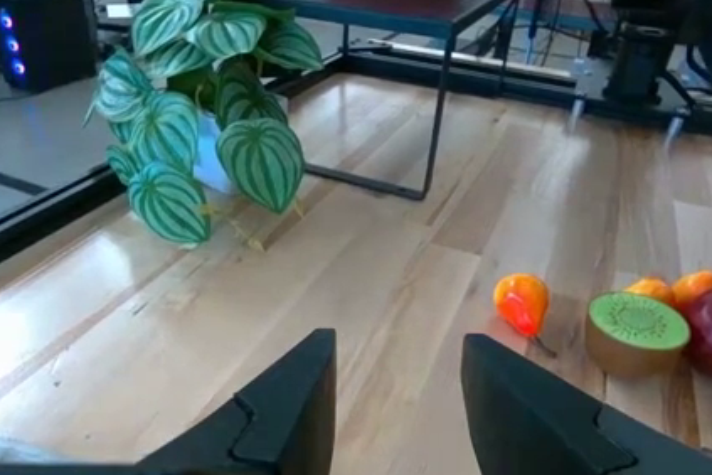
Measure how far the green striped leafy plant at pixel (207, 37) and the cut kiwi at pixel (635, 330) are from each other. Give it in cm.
Approx. 31.6 centimetres.
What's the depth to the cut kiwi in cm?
Approx. 27.8 centimetres.
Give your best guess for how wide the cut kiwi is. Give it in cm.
Approx. 5.0 centimetres.
